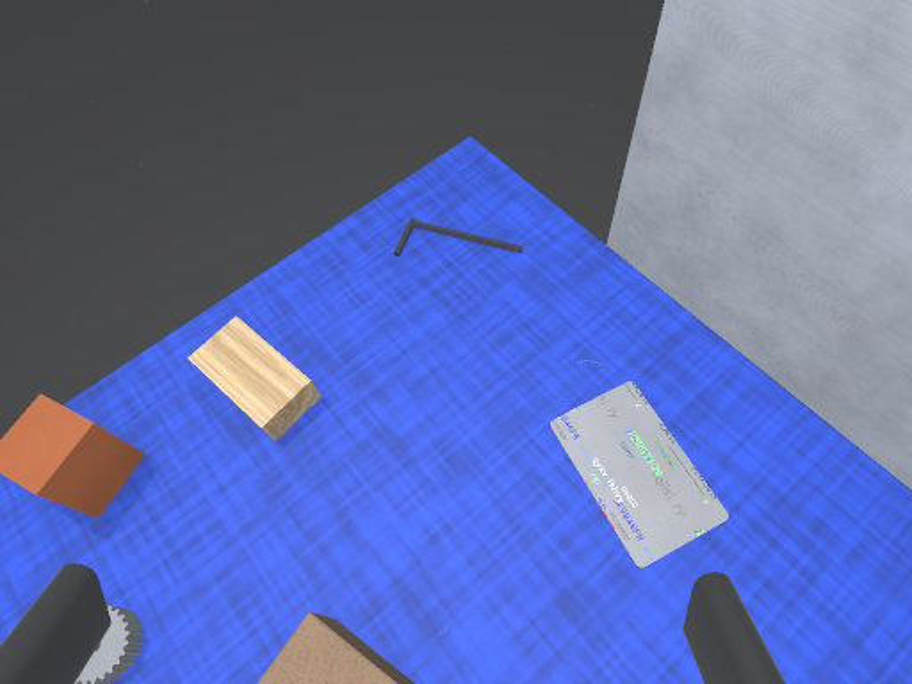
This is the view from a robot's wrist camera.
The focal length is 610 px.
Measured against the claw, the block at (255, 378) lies left.
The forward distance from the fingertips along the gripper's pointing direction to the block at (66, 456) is 0.159 metres.
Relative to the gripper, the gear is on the left.
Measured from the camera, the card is 0.317 metres away.
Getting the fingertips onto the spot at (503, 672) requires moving 0.032 metres right, 0.162 metres down and 0.109 metres forward.
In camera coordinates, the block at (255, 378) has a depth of 0.336 metres.
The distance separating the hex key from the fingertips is 0.307 metres.
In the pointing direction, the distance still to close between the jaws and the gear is 0.115 metres.
